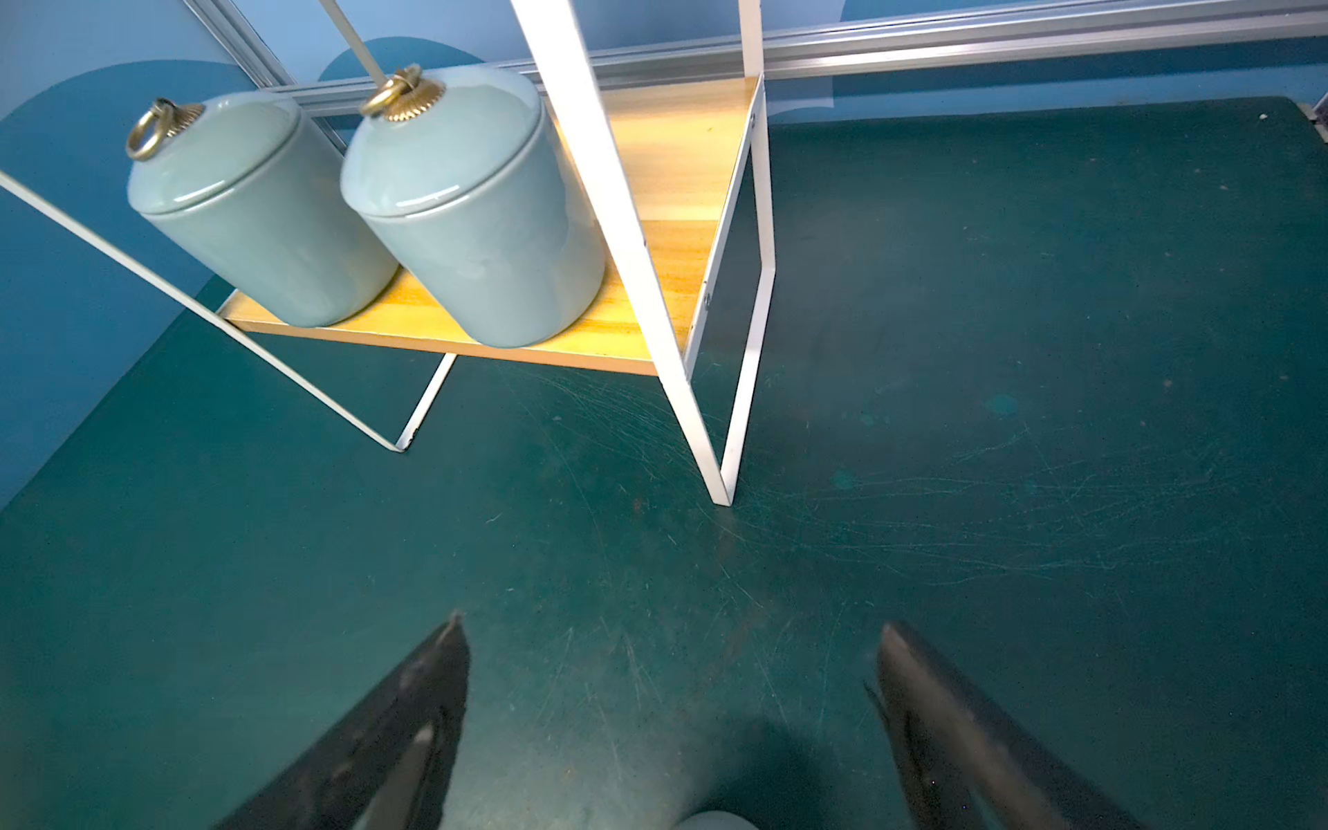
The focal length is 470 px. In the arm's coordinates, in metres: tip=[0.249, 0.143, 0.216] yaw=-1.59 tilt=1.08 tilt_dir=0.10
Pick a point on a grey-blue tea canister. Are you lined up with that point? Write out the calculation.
Grey-blue tea canister: at (458, 180)
Going straight down, the gripper lands at: (742, 716)
Gap right in the picture ≈ -0.063 m
Gap up in the picture ≈ 0.128 m
Picture right, in the arm's axes = (cos(yaw), sin(yaw)) = (cos(-1.59), sin(-1.59)) = (-0.019, -1.000)
Picture up, in the arm's axes = (-sin(yaw), cos(yaw)) = (1.000, -0.019)
Move = gap right × picture right + gap up × picture up = -0.063 × (-0.019, -1.000) + 0.128 × (1.000, -0.019) = (0.129, 0.061) m
Goal = tip + move = (0.249, 0.143) + (0.129, 0.061) = (0.378, 0.204) m
Distance to move = √(0.129² + 0.061²) = 0.143 m
Lined up (within 0.02 m)? 0.143 ≥ 0.02, so no
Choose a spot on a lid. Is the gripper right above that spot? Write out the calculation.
Lid: at (196, 157)
Going straight down, the gripper lands at: (742, 716)
Gap right in the picture ≈ -0.190 m
Gap up in the picture ≈ 0.169 m
Picture right, in the arm's axes = (cos(yaw), sin(yaw)) = (cos(-1.59), sin(-1.59)) = (-0.019, -1.000)
Picture up, in the arm's axes = (-sin(yaw), cos(yaw)) = (1.000, -0.019)
Move = gap right × picture right + gap up × picture up = -0.190 × (-0.019, -1.000) + 0.169 × (1.000, -0.019) = (0.173, 0.187) m
Goal = tip + move = (0.249, 0.143) + (0.173, 0.187) = (0.422, 0.330) m
Distance to move = √(0.173² + 0.187²) = 0.255 m
Lined up (within 0.02 m)? 0.255 ≥ 0.02, so no
